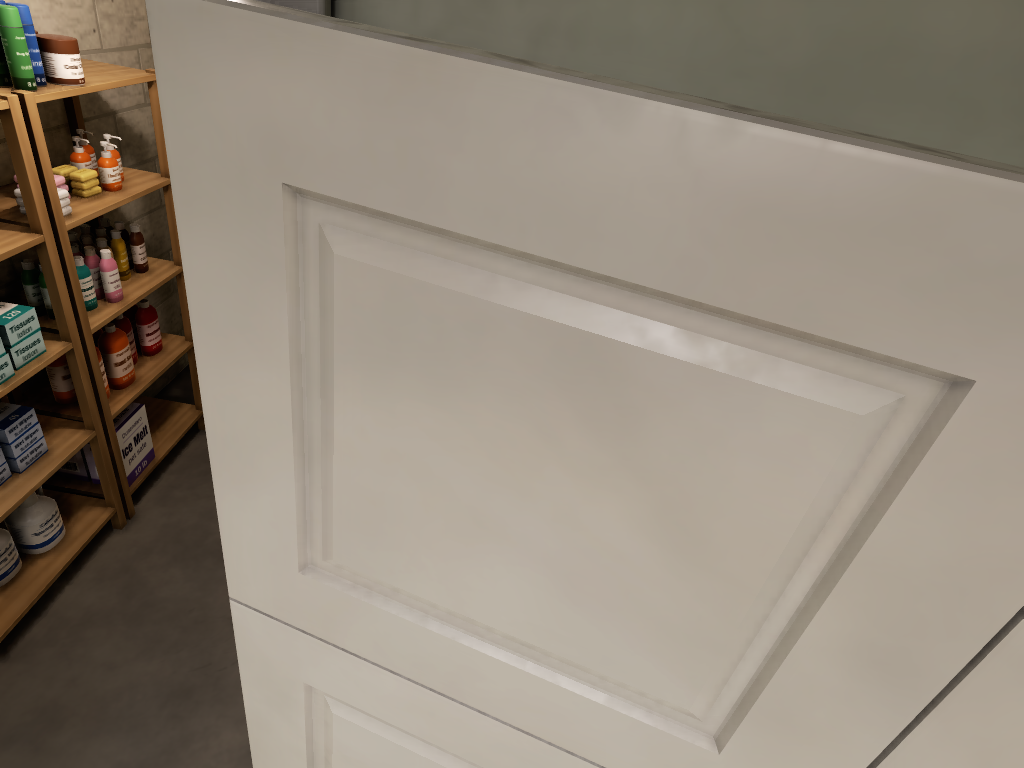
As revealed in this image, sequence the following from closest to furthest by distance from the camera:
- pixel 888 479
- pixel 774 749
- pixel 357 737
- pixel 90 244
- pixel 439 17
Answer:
pixel 888 479 → pixel 439 17 → pixel 774 749 → pixel 357 737 → pixel 90 244

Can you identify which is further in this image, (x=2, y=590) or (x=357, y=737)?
(x=2, y=590)

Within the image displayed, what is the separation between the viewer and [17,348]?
69.94 inches

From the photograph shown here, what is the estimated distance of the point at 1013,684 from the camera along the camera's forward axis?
0.997ft

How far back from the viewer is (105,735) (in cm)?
180.2

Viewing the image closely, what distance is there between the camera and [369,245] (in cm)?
31.4

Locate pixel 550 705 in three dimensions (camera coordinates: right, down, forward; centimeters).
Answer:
(2.8, 23.4, 44.2)

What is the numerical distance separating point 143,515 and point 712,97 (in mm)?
2777

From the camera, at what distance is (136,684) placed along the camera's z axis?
193.6cm

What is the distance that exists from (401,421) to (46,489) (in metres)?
2.691

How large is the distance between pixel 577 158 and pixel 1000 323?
6.90 inches

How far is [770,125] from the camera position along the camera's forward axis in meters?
0.227

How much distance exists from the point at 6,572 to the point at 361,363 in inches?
93.43

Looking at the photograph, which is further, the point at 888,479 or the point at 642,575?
the point at 642,575

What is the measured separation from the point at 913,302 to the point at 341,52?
26.0cm

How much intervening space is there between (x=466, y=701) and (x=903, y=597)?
0.322m

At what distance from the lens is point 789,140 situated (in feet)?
0.742

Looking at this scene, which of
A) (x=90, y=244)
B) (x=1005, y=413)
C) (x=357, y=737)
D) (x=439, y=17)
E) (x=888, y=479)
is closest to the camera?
(x=1005, y=413)

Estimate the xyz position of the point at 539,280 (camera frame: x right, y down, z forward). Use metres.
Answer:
(0.013, -0.050, 0.293)

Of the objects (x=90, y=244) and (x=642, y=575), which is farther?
(x=90, y=244)

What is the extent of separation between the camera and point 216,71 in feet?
0.956

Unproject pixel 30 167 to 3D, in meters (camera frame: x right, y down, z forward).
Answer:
(-1.321, -0.594, 1.667)

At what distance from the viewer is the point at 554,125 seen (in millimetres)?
251
